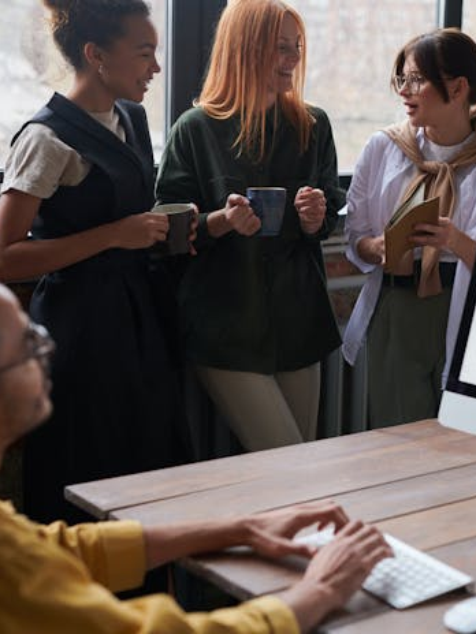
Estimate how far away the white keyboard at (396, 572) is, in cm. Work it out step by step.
Opposite edges: (295, 537), (472, 583)
True span: about 24.0 cm
Apparent span = sqrt((472 - 295)^2 + (583 - 537)^2) = 183 px
Focal length: about 1240 px
Distance = focal length * true span / apparent span = 1240 * 24.0 / 183 = 162.6 cm
